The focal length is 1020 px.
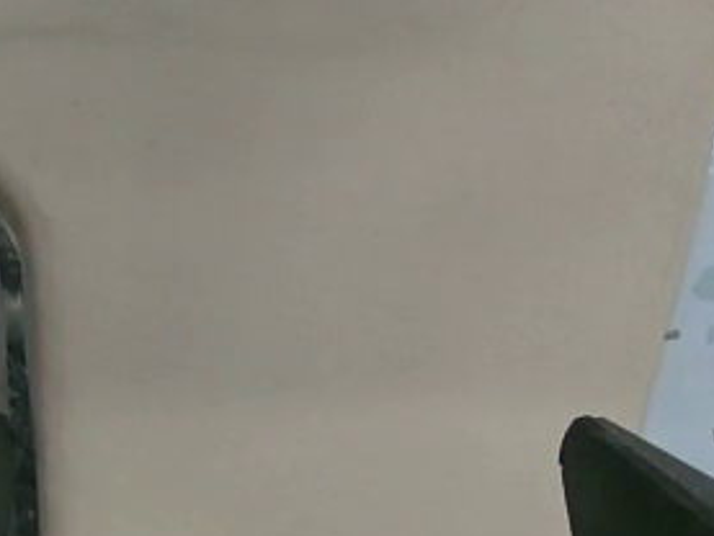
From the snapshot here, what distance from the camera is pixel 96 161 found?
26.8 centimetres

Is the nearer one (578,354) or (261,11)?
(261,11)

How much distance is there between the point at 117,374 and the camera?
295 millimetres

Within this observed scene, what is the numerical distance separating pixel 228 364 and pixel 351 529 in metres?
0.070

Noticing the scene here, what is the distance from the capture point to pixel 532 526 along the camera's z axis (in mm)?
317

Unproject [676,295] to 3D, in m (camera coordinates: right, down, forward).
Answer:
(0.089, 0.008, 0.288)

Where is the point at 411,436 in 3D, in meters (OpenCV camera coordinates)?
(0.016, 0.051, 0.304)

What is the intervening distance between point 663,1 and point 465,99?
0.053m

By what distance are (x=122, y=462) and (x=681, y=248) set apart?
6.88 inches

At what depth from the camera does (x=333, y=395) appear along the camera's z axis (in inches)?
11.74

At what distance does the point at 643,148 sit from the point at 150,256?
0.441 feet

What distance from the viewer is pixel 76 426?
30.2cm

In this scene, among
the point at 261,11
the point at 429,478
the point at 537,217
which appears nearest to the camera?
the point at 261,11

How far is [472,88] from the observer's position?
0.861 ft

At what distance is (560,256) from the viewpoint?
281mm

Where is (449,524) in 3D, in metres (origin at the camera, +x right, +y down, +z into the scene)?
(0.029, 0.081, 0.317)

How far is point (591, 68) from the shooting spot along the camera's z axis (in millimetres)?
261

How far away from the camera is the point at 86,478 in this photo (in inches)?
12.18

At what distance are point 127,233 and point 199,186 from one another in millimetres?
25

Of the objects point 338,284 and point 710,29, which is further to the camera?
point 338,284

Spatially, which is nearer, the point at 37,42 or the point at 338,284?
the point at 37,42

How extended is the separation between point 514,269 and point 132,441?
0.125 metres

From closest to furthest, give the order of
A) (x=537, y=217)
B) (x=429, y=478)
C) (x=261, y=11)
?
(x=261, y=11) → (x=537, y=217) → (x=429, y=478)
